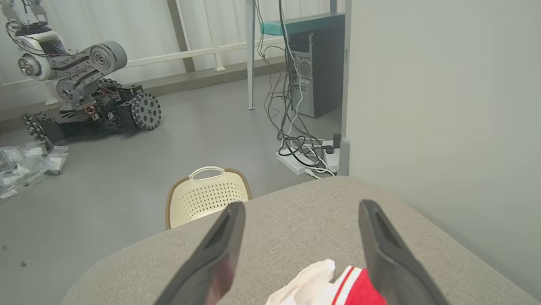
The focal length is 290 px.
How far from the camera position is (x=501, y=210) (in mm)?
498

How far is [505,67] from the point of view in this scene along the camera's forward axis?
437mm

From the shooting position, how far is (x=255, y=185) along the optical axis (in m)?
1.098

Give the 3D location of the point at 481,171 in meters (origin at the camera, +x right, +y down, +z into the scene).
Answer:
(0.412, 0.038, 0.520)

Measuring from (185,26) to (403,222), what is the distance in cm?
188.7

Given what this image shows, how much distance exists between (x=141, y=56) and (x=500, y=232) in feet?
6.560

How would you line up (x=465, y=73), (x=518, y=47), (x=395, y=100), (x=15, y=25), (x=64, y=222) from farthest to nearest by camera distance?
(x=15, y=25), (x=64, y=222), (x=395, y=100), (x=465, y=73), (x=518, y=47)

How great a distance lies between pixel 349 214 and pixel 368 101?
45.1 centimetres

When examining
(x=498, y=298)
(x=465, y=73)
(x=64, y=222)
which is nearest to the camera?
(x=498, y=298)

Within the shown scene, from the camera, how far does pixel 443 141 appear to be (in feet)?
1.908

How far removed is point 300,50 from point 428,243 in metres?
1.053

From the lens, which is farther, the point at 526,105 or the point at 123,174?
the point at 123,174

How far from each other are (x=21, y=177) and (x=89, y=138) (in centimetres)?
34.8

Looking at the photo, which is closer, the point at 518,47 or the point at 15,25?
the point at 518,47

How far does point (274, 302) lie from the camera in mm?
303

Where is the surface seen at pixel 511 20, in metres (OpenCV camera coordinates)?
(0.377, -0.209, 0.410)

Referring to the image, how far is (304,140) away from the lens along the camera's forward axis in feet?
4.578

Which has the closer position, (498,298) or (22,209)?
(498,298)

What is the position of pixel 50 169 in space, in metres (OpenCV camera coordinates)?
(-0.872, 0.067, 1.199)

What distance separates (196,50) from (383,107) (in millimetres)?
1565

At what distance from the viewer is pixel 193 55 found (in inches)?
77.25

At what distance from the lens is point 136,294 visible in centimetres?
34.1

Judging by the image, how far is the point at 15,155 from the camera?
1.175m
